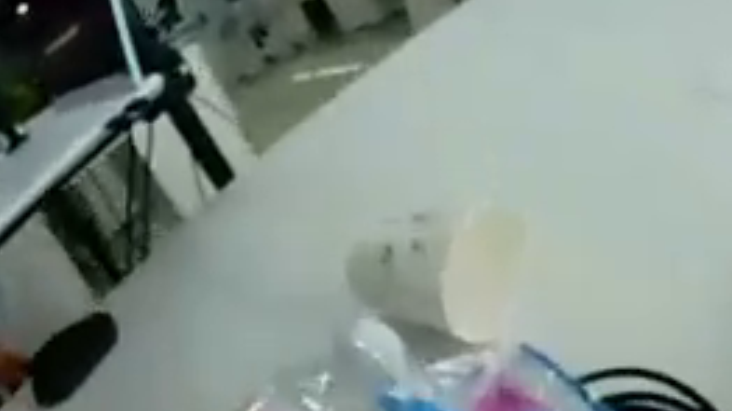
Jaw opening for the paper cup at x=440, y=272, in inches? 2.1 in
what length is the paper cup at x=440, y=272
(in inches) 3.3 in
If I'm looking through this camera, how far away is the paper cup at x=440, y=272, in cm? 26.8 cm
